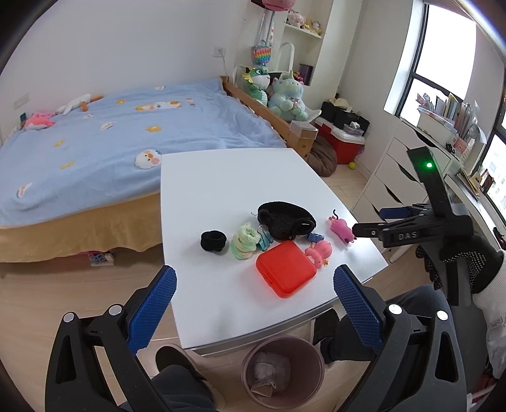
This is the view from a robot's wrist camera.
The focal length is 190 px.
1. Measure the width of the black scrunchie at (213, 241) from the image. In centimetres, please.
3.3cm
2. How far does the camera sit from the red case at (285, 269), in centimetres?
23.0cm
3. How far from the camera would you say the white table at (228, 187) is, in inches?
13.8in
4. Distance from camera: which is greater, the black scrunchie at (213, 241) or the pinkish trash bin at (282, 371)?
The pinkish trash bin
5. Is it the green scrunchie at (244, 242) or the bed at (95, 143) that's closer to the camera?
The green scrunchie
